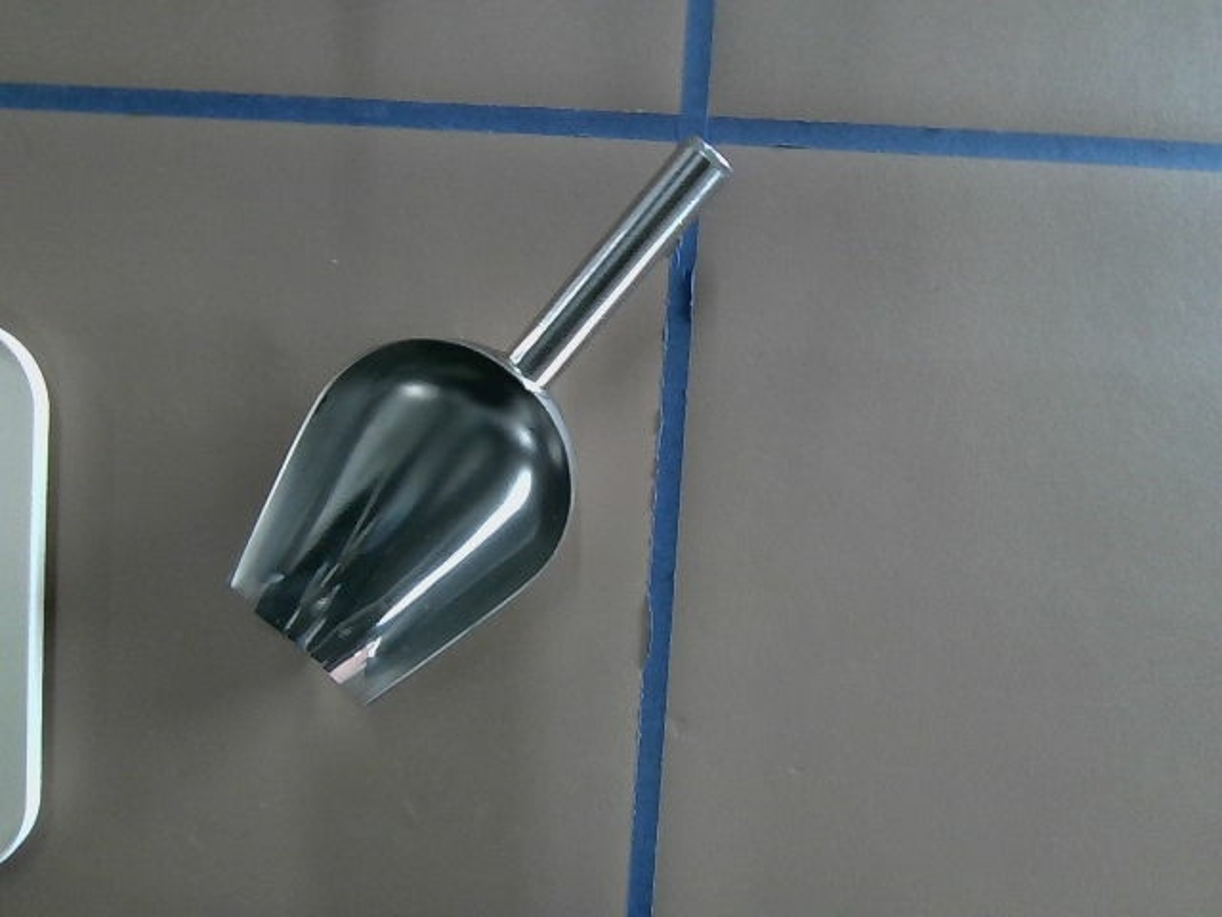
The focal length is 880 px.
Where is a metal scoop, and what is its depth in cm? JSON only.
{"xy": [422, 497], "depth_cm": 31.4}
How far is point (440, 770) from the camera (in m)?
0.354
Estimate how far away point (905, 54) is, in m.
0.326
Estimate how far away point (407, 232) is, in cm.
33.8
